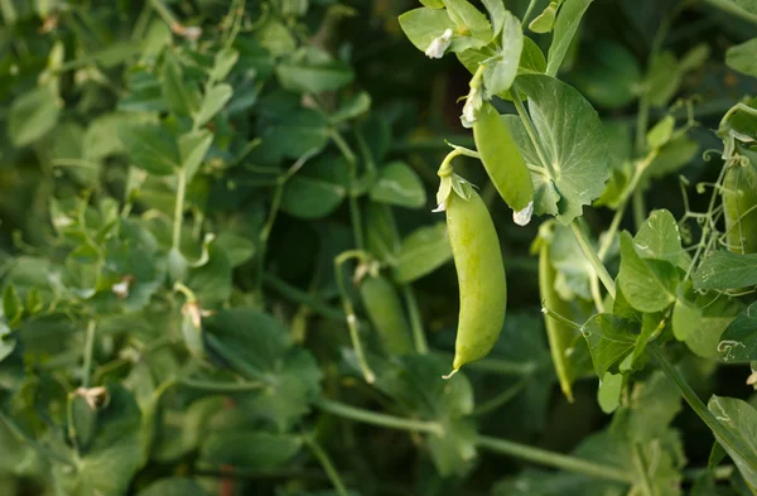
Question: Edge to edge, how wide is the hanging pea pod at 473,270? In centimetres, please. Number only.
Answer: 1.7

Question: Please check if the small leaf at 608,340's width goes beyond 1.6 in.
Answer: no

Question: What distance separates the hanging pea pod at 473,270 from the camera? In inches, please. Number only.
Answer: 19.9

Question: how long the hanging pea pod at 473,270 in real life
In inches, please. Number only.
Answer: 2.9

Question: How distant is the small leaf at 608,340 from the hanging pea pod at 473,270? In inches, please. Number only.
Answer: 2.2

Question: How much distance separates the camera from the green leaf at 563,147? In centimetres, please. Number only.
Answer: 51.4

